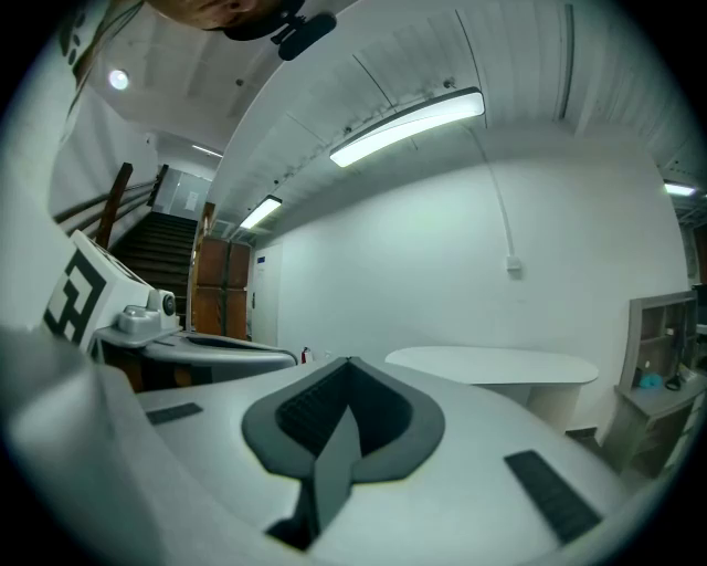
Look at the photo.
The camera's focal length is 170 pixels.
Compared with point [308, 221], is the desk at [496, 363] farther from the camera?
no

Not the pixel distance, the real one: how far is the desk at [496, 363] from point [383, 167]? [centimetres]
In the real scene, the desk at [496, 363] and point [383, 167] are separated by 196.9 centimetres, point to point.

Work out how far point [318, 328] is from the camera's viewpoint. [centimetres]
Point [318, 328] appears at a camera distance of 202.0 centimetres.

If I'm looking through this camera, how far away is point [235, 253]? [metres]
The camera is separated from point [235, 253] by 0.471 metres.

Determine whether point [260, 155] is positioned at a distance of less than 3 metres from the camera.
yes

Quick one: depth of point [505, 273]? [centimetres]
Point [505, 273] lies at roughly 90.2 centimetres from the camera.

